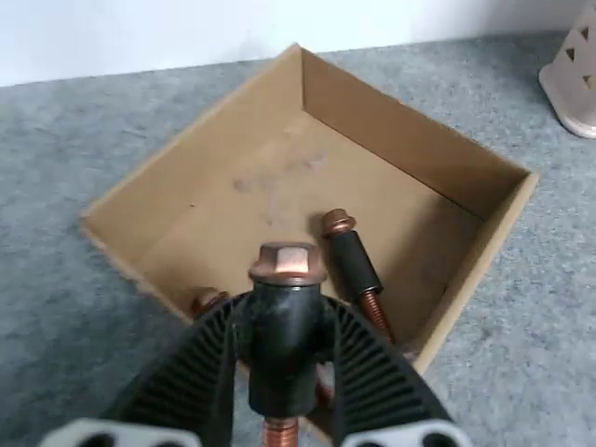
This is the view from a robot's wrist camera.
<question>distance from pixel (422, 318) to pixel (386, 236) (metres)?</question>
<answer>Approximately 0.052 metres.</answer>
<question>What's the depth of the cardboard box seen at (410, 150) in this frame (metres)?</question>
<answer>About 0.259 metres from the camera.</answer>
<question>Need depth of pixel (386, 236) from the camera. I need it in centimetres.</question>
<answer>Close to 25.1 centimetres.</answer>
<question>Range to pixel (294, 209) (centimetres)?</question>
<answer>Roughly 25.7 centimetres from the viewpoint.</answer>
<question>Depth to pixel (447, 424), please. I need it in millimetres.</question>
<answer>About 77 millimetres from the camera.</answer>
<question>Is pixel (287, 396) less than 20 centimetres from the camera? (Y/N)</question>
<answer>Y</answer>
